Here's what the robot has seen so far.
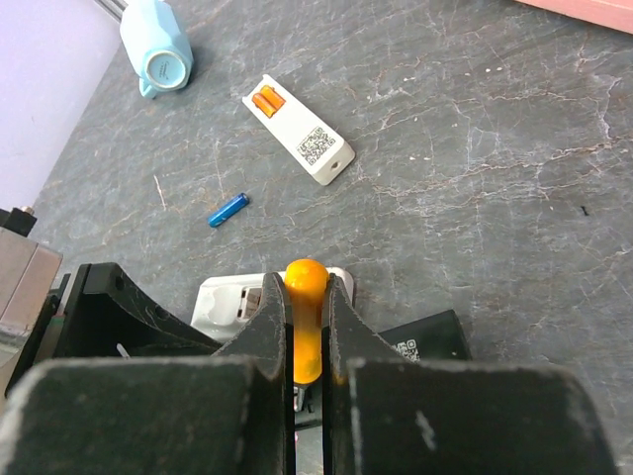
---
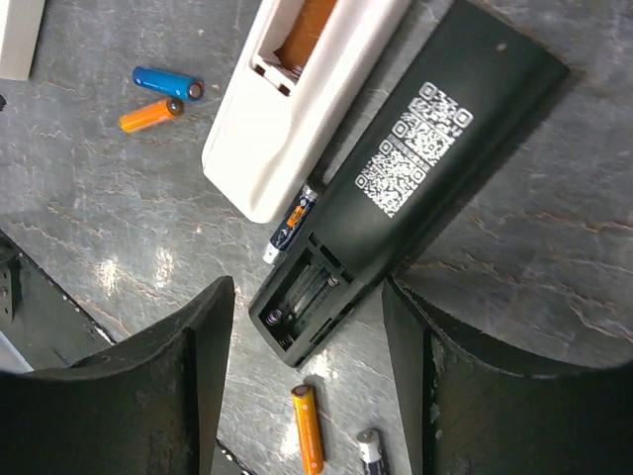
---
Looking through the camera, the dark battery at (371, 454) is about 17 cm away.
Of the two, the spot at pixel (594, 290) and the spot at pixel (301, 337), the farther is the spot at pixel (301, 337).
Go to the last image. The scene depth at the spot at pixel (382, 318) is 16 cm.
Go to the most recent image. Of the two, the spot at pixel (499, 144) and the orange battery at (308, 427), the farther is the orange battery at (308, 427).
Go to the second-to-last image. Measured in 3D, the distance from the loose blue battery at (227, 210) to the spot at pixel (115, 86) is 48 cm.
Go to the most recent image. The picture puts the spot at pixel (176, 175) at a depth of 21 cm.
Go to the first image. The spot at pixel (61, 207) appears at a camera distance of 57 cm.
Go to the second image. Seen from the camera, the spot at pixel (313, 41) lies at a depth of 13 cm.
